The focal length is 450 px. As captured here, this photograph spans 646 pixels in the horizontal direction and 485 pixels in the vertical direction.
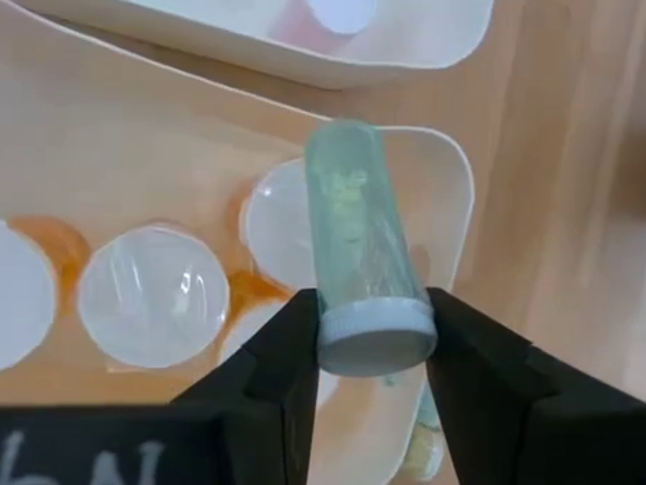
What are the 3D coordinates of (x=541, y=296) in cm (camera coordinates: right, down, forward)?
(14.0, 3.4, 28.6)

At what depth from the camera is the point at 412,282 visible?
3.82 inches

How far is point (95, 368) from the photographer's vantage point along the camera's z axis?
0.202 metres

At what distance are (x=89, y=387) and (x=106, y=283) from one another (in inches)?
3.77

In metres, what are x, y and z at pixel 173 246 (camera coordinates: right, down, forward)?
(-0.047, 0.001, 0.141)

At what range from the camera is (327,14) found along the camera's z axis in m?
0.153

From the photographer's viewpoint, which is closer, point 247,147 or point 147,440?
point 147,440

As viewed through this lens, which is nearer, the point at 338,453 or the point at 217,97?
the point at 338,453

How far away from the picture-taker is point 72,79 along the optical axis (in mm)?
186

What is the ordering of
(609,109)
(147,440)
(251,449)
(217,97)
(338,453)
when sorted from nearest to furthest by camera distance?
(147,440), (251,449), (338,453), (217,97), (609,109)

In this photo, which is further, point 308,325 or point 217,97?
point 217,97

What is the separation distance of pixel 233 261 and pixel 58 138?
9.2 cm

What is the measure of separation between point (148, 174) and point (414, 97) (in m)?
0.143

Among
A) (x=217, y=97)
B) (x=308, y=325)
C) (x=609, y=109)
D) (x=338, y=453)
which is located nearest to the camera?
(x=308, y=325)

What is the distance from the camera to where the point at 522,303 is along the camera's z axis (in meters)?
0.282

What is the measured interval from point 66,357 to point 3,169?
0.085m

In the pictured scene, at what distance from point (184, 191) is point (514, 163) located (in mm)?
191

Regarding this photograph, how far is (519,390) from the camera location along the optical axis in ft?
0.209

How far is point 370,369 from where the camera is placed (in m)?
0.101

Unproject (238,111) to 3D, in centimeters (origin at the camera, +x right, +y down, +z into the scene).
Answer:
(-4.0, -6.2, 21.0)

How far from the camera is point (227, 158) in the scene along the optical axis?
211 millimetres

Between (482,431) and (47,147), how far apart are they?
0.640 feet

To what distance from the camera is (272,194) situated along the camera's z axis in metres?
0.151
